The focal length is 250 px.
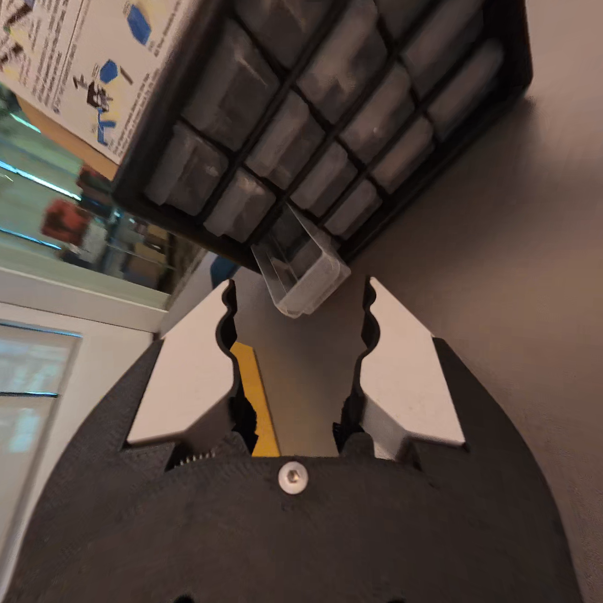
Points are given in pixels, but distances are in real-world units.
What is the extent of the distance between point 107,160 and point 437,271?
450 millimetres

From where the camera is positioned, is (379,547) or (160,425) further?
(160,425)

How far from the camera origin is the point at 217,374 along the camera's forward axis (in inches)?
3.03

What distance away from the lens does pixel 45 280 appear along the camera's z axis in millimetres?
2488

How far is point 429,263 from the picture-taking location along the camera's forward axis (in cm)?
22.2

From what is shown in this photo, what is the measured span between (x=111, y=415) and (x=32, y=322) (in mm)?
3648

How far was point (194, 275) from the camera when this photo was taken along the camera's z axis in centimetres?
66.0

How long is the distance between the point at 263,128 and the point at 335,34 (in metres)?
0.066

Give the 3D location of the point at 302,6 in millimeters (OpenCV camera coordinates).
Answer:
(1, -164, 141)

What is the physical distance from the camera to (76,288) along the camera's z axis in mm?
2638

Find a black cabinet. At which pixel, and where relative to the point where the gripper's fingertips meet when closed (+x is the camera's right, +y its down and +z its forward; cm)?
(326, 107), offset (1.8, -12.3, 2.6)

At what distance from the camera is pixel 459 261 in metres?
0.205

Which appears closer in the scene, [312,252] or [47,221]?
[312,252]

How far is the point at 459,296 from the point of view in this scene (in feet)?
0.647

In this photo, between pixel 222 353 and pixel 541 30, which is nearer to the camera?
pixel 222 353

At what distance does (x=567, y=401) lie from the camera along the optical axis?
14.1 cm

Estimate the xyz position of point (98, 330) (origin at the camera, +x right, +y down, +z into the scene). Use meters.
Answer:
(-2.341, 0.338, 2.912)

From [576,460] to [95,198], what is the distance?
4904 millimetres
